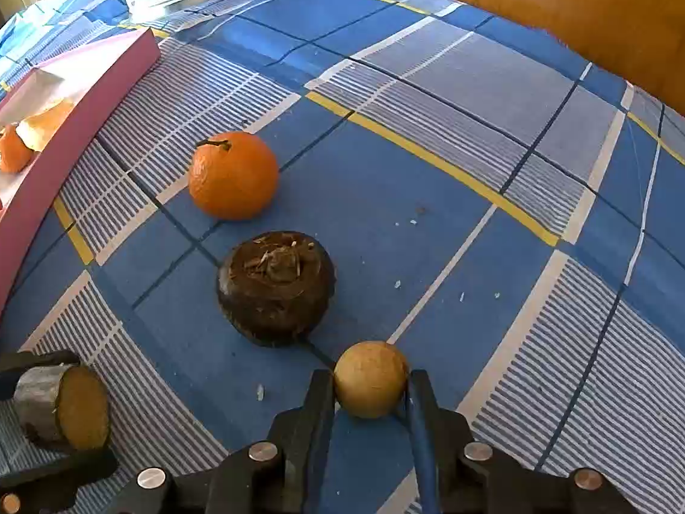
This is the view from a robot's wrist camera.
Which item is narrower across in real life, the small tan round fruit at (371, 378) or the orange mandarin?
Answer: The small tan round fruit.
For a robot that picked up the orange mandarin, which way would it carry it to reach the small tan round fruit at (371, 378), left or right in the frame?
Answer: Right.
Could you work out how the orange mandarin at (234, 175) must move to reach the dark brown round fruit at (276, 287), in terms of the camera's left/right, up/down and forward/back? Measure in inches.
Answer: Right by 0.9 inches, down by 1.8 inches, back by 0.6 inches.
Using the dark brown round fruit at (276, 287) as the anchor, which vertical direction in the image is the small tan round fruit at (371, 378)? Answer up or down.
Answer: Down.
